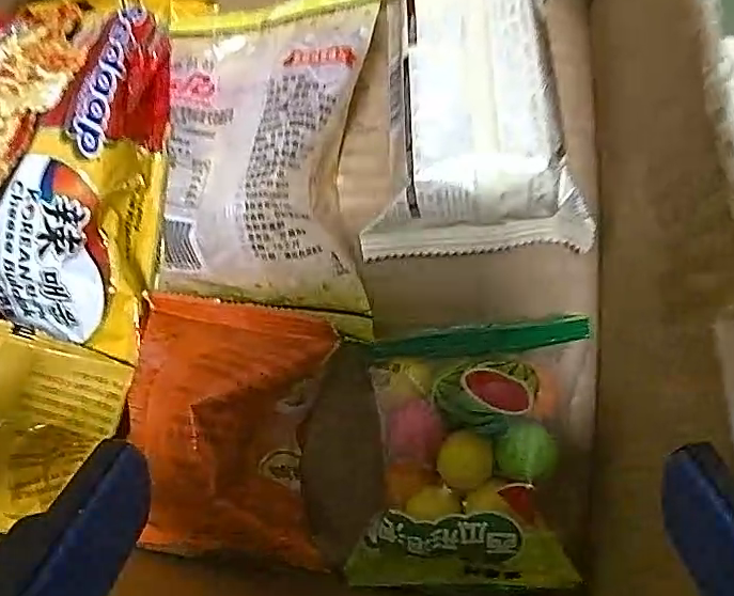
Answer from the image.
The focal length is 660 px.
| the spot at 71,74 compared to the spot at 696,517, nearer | the spot at 696,517 |
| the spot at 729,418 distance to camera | 0.109 m |
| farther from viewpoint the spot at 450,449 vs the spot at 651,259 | the spot at 450,449 |
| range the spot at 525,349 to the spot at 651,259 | 0.049 m |
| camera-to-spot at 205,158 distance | 0.207 m |
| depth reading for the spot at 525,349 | 0.191 m |
